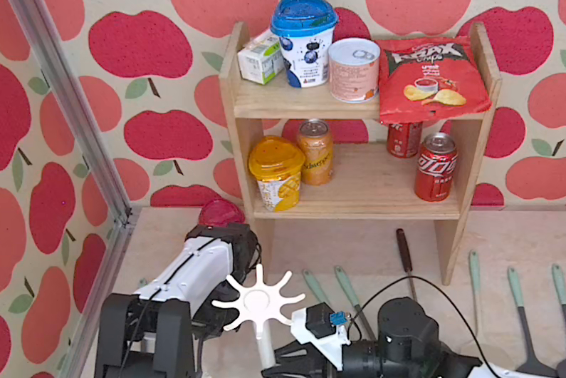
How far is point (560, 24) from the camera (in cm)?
94.8
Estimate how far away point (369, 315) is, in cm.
104.7
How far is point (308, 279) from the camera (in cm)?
110.3
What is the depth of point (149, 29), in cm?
94.1
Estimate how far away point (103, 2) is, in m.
0.903
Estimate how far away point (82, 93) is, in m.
1.042
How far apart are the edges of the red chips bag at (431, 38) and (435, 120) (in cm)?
15.7
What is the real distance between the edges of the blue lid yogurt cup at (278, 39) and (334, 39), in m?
0.080
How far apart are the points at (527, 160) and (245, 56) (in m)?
0.689
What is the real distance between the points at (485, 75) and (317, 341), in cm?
45.5
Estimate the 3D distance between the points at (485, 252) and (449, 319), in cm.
20.4
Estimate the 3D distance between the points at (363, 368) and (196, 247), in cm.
27.5
